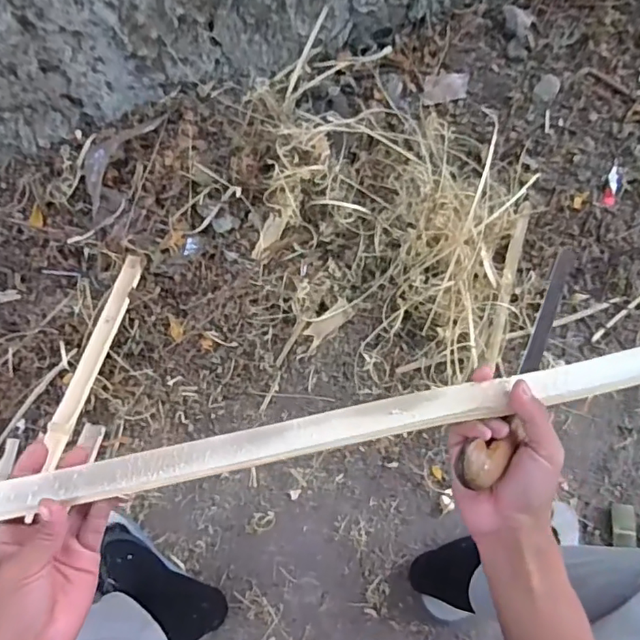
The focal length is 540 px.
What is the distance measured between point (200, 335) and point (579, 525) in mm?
659

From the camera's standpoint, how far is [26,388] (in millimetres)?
882

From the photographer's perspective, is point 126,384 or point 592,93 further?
point 592,93

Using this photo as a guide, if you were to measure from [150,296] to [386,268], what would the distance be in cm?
38.6

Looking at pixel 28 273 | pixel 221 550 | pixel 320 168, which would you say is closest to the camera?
pixel 221 550

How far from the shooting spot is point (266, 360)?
2.884 ft

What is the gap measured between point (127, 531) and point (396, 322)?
51.5 centimetres

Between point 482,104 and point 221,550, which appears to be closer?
point 221,550

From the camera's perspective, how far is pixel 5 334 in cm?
91.1

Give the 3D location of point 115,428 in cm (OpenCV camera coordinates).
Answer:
(-32.5, 18.3, 86.7)

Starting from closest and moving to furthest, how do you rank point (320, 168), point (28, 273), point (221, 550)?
point (221, 550) → point (320, 168) → point (28, 273)

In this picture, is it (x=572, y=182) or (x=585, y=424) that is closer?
(x=585, y=424)

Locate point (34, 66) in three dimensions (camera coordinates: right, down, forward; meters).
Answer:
(-0.406, -0.347, 0.884)

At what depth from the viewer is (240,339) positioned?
889 millimetres

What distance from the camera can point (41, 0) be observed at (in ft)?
2.661

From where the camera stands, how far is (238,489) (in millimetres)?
828

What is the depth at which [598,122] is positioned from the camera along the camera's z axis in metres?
0.975

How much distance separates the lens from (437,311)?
85.7cm

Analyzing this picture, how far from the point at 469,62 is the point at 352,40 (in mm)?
204

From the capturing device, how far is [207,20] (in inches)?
35.90

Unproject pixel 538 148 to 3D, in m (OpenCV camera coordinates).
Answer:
(0.375, -0.277, 0.964)

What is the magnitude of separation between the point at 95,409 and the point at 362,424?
0.623m

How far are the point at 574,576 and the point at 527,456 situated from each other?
24.8 cm
